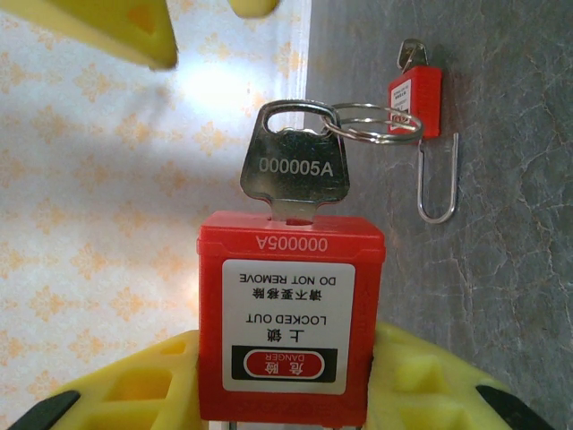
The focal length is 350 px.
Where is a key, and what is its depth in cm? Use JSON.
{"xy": [295, 169], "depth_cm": 7.8}
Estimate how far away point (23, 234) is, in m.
0.551
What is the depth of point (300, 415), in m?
0.075
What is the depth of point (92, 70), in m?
0.550
